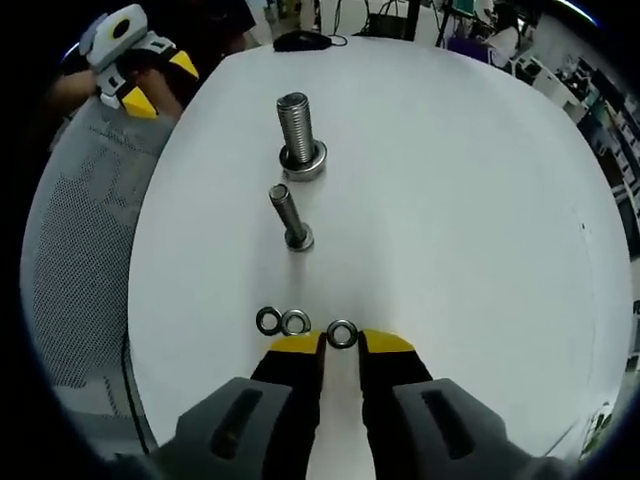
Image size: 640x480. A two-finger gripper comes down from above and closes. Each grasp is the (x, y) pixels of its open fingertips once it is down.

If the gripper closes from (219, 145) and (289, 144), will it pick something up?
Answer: No

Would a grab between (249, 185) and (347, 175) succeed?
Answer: No

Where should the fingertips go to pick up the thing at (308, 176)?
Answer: [[262, 130], [339, 134]]

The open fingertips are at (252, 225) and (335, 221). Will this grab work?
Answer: Yes

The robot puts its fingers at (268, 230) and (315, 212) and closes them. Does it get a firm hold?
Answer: Yes

